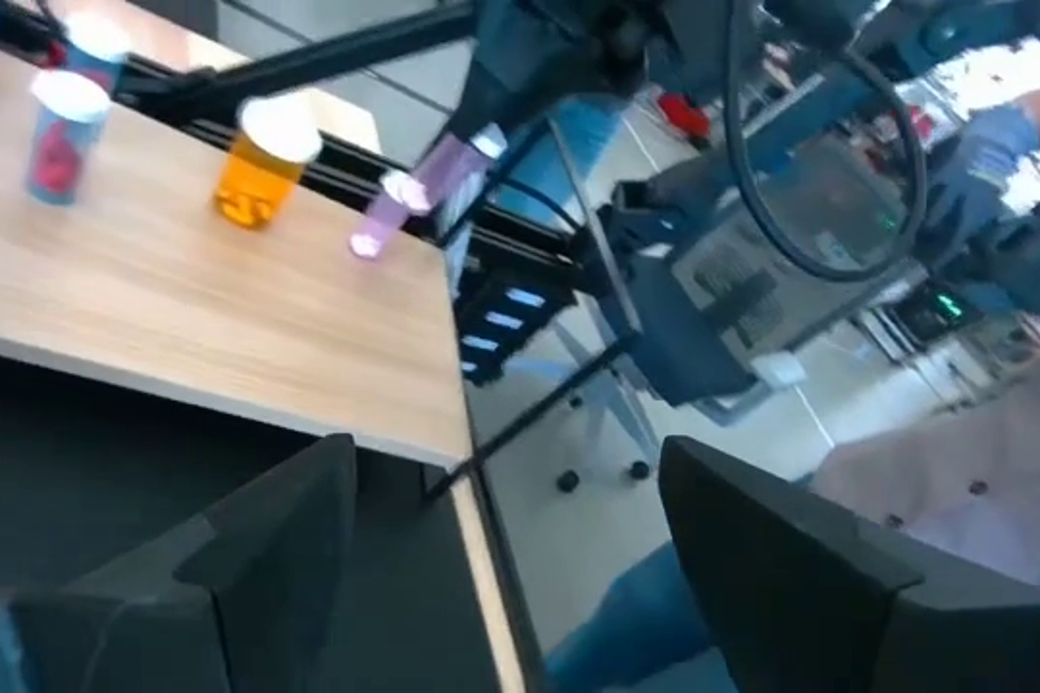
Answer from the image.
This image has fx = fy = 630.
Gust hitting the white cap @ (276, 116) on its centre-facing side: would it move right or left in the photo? left
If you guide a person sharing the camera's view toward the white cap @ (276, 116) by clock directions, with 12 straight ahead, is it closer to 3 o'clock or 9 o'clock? 9 o'clock
